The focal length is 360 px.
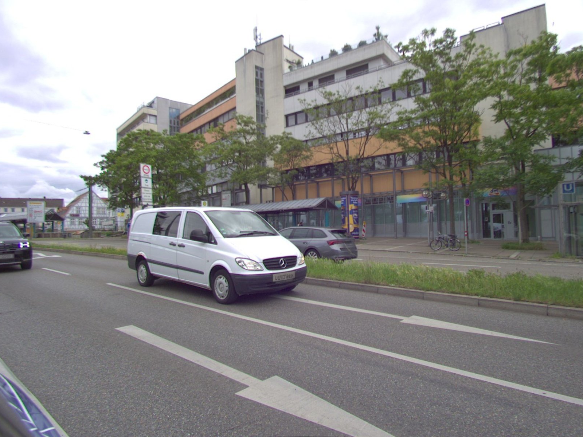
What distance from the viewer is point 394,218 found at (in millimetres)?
36315

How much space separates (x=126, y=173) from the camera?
40.0 m

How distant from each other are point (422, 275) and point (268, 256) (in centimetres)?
337

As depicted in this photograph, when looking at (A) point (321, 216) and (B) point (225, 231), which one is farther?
(A) point (321, 216)

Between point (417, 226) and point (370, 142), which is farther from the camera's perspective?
point (370, 142)

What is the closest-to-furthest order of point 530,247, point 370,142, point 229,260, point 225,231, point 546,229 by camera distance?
1. point 229,260
2. point 225,231
3. point 530,247
4. point 546,229
5. point 370,142

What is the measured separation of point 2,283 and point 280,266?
26.1 feet

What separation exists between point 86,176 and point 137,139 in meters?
7.98

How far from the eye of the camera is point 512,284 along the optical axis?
6345 mm

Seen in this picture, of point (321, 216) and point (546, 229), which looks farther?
point (321, 216)

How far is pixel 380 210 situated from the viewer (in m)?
37.3

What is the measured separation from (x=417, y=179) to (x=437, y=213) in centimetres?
380

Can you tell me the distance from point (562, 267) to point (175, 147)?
39649 mm

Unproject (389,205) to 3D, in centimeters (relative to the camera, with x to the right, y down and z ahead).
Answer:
(1001, -125, 3668)

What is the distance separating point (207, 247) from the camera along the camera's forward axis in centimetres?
726

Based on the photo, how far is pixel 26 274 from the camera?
12083 millimetres

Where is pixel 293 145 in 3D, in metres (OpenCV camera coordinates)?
(0.23, -6.37, 32.83)

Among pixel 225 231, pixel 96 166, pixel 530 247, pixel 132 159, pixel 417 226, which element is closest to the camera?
pixel 225 231

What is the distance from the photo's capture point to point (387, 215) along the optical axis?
36.7m

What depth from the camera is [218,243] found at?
7372 mm

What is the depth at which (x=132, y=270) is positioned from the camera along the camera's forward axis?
9.40 m

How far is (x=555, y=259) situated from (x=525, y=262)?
1271 mm

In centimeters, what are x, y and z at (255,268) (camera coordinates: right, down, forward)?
(-72, 99, 738)
